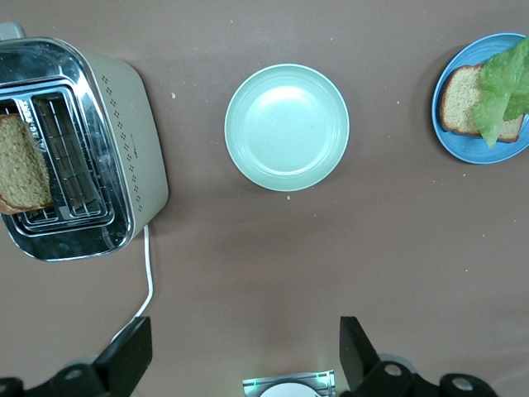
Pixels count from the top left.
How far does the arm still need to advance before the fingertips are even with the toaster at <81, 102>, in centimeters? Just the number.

19.0

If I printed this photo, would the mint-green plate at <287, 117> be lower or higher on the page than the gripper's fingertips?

higher

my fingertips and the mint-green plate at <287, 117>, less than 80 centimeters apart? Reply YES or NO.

YES

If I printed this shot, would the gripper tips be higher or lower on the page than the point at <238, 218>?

lower

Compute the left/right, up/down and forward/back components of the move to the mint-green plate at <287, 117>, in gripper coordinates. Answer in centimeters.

right: 4.2, then up: 16.7, then forward: 37.3

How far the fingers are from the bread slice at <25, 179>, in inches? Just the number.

13.2

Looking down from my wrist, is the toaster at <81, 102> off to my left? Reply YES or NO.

YES

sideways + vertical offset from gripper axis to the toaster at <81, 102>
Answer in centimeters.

left: 19.0, then up: 15.2

